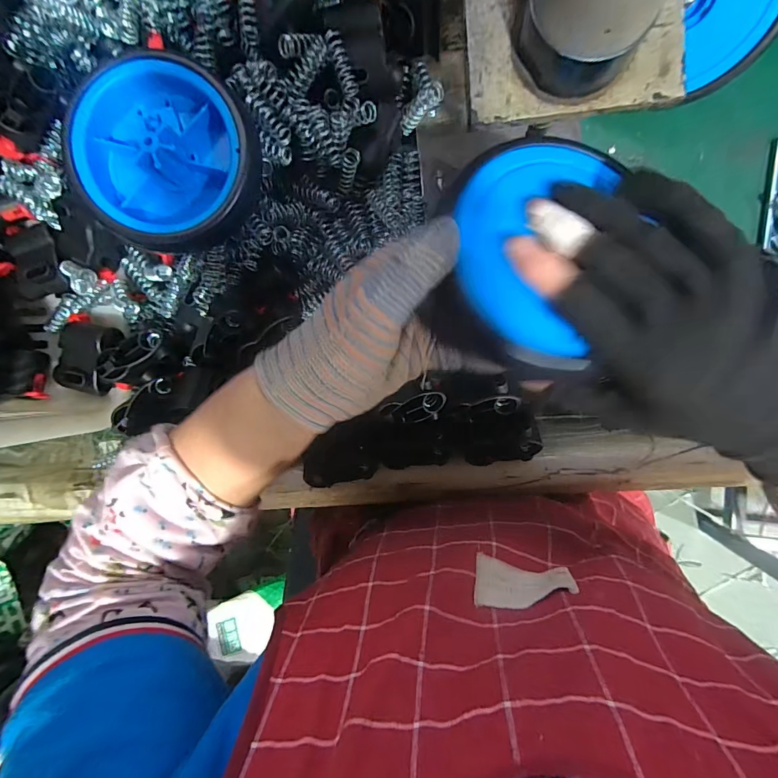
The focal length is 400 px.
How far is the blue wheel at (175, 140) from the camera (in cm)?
30.5
